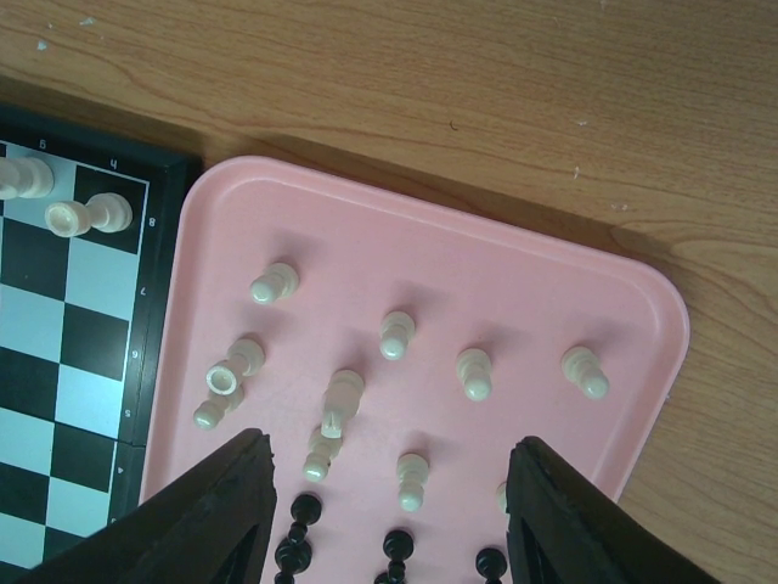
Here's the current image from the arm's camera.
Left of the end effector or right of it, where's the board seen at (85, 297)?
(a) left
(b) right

(a)

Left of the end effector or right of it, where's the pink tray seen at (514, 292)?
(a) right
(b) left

(a)

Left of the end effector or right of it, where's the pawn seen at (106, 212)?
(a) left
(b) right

(a)

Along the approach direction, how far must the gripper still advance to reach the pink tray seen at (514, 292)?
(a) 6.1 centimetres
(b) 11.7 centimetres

(b)

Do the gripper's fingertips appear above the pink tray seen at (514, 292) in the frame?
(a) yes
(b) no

(b)

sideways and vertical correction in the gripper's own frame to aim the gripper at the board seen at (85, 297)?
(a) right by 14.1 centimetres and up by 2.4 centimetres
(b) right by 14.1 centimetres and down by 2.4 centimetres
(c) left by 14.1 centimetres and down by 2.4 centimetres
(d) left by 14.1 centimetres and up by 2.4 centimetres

(c)

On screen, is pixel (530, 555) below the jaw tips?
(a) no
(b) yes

(b)

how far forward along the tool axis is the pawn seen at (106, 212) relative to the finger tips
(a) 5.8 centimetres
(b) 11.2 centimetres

(b)

